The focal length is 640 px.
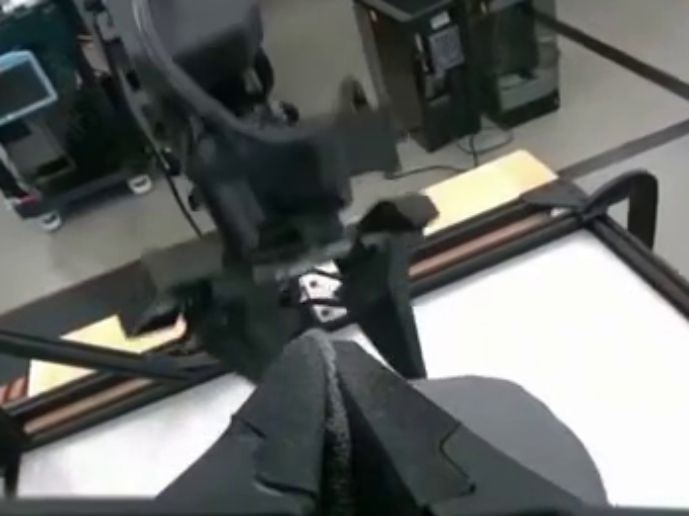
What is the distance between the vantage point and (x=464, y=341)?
0.700 meters

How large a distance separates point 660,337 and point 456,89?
6.065ft

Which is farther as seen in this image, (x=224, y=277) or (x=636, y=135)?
(x=636, y=135)

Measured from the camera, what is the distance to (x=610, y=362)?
64.1cm

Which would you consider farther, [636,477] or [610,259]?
[610,259]

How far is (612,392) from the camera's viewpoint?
0.617 m

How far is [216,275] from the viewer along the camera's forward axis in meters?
0.270

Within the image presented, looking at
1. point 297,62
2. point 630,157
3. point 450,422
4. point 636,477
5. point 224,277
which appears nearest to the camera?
point 450,422

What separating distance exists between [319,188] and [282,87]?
3.099m

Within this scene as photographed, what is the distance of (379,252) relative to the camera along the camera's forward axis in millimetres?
346

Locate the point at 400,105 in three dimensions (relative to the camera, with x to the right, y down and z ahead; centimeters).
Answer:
(21.1, -59.7, 254.9)

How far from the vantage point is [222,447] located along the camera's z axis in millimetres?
67

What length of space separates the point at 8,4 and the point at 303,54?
1577 millimetres

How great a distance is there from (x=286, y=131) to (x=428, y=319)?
1.553 ft

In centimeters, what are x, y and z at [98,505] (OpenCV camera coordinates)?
(-1.4, 1.4, 3.4)

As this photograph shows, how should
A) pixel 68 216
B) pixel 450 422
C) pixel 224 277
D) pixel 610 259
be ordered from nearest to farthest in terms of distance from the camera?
pixel 450 422
pixel 224 277
pixel 610 259
pixel 68 216

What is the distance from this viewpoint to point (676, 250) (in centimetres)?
184.7

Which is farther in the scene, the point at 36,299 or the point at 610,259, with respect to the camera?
the point at 36,299

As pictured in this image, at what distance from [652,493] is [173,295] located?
0.457 meters

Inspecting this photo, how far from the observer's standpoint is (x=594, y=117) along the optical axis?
94.49 inches

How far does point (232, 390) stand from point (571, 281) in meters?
0.392

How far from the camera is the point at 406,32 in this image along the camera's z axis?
2217mm

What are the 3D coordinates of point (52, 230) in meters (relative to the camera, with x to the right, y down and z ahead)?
(-1.329, -0.126, 2.779)
